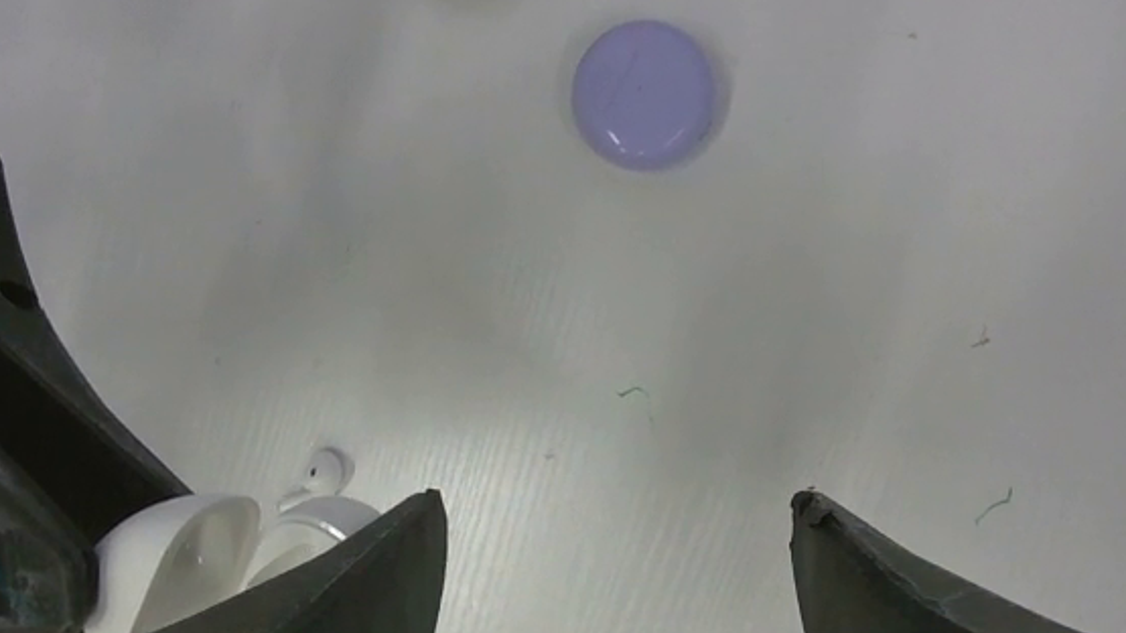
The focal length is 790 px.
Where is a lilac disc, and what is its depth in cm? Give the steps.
Pixel: (642, 86)
Endpoints: (645, 21), (645, 169)
Apparent span = 169 - 21 = 148 px
Real span: about 4.8 cm
Depth = focal length * real span / apparent span = 790 * 4.8 / 148 = 25.6 cm
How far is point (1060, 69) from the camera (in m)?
0.264
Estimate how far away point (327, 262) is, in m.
0.304
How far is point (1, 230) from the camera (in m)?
0.167
